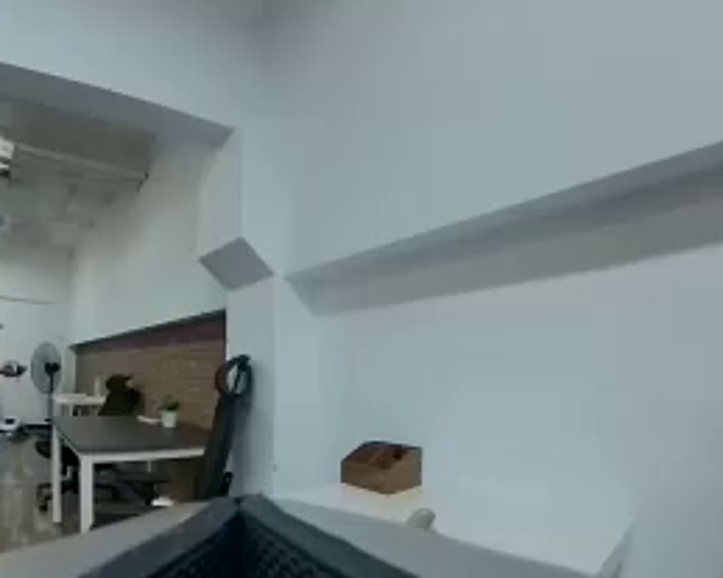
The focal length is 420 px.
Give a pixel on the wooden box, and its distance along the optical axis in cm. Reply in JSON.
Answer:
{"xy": [381, 470], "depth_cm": 121.1}

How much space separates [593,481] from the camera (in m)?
0.974

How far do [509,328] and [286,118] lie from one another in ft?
4.075

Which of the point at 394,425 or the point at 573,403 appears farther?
the point at 394,425

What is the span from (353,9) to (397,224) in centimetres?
93.0

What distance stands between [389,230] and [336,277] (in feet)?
1.451

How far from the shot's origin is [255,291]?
5.649 feet

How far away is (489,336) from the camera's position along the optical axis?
4.027ft

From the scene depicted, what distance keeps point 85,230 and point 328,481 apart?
526.2cm

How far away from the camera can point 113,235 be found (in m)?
3.882

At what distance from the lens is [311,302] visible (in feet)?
5.644

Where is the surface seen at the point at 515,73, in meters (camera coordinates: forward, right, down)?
(1.045, 0.414, -0.542)

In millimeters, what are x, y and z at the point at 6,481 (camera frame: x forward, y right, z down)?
(2555, -2920, 1710)

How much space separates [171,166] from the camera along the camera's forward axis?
290.4 cm

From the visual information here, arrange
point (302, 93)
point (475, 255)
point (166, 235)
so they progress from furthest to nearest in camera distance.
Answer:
1. point (166, 235)
2. point (302, 93)
3. point (475, 255)

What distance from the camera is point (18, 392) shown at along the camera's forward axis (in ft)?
14.132

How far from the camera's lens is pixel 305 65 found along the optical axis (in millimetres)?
1684

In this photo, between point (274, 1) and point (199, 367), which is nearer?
point (274, 1)
